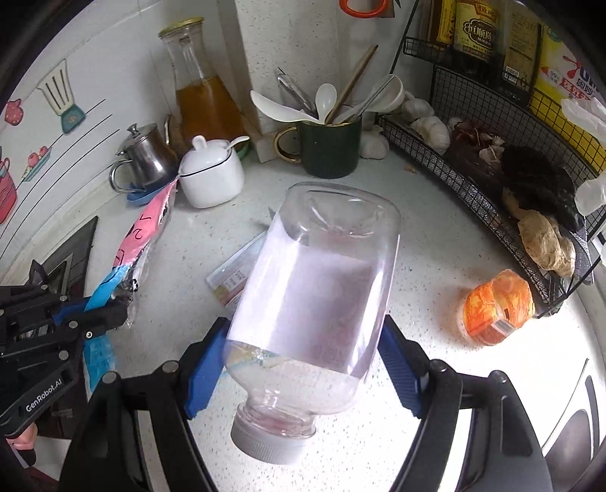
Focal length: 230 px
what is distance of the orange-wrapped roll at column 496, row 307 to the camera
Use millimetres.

139 mm

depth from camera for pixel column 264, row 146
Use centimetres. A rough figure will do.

33 cm

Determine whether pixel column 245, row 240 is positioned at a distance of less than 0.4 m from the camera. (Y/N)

Y

